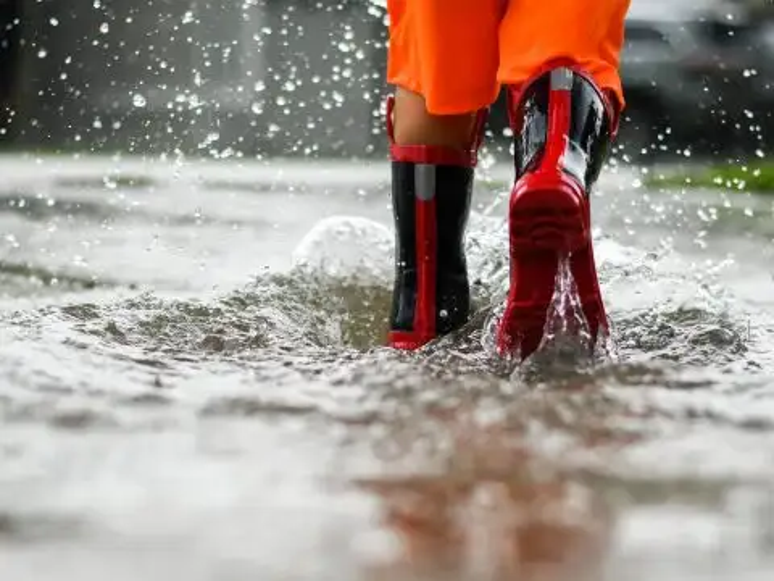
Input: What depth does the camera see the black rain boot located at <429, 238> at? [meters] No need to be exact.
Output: 1.87 m
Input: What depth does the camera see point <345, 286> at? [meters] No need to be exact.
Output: 2.25 m
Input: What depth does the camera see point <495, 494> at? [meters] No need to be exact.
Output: 1.27 m
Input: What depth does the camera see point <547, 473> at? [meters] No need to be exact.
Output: 1.30 m
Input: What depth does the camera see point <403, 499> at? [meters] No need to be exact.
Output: 1.26 m
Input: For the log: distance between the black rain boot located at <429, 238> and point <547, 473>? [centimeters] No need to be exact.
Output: 59 cm
